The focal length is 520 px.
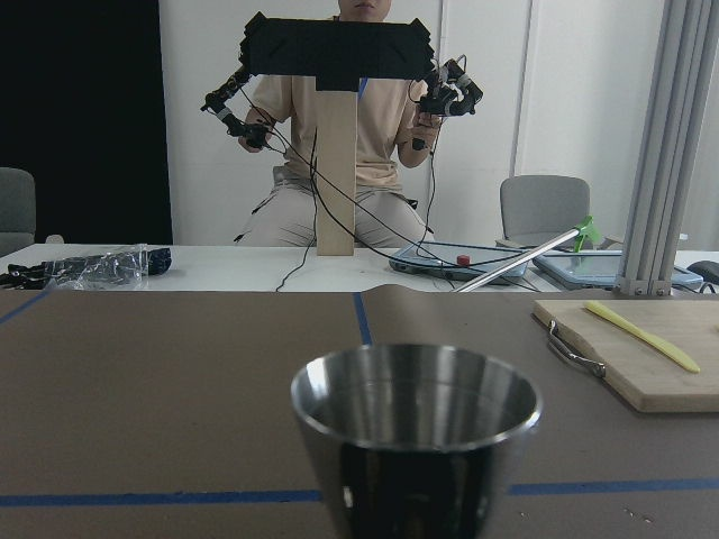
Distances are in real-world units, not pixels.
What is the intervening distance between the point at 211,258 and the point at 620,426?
102.0cm

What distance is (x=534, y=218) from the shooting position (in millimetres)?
2239

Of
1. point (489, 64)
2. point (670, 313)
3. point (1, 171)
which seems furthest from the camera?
point (489, 64)

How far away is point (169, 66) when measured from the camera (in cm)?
231.5

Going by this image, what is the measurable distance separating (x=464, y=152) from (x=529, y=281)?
1.59 meters

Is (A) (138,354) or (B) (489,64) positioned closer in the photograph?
(A) (138,354)

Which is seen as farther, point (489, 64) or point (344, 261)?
point (489, 64)

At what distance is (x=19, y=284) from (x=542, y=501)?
88.7 cm

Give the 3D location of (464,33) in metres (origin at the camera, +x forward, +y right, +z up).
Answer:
(2.444, 0.488, 1.122)

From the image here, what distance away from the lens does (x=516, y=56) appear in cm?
249.4

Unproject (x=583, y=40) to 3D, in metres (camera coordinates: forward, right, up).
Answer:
(2.505, 1.074, 1.114)

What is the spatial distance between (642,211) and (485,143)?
2.01 meters

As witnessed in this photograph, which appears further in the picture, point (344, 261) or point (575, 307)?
point (344, 261)

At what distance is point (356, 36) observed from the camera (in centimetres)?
117.1

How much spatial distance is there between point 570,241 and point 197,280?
0.93 m

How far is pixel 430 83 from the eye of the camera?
1.28 m

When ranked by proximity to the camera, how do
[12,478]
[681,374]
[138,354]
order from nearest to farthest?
1. [12,478]
2. [681,374]
3. [138,354]

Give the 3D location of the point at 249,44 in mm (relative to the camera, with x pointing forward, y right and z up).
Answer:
(1175, -248, 514)

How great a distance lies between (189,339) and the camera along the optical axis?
1.780ft

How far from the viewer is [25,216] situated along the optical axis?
78.11 inches

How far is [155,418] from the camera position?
0.40 m

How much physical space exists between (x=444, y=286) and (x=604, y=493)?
756mm

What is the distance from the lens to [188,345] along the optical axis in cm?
53.0
